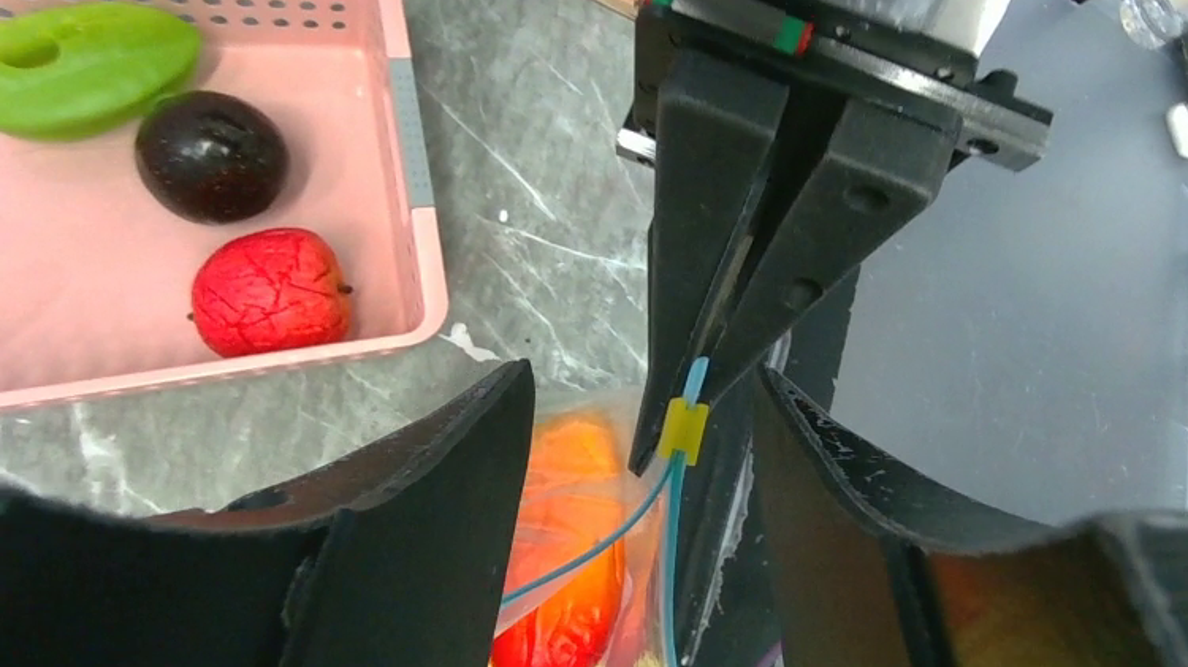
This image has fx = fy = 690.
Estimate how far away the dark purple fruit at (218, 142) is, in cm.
33.4
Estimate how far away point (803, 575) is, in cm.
9.1
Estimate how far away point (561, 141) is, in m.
0.455
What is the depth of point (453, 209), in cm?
41.7
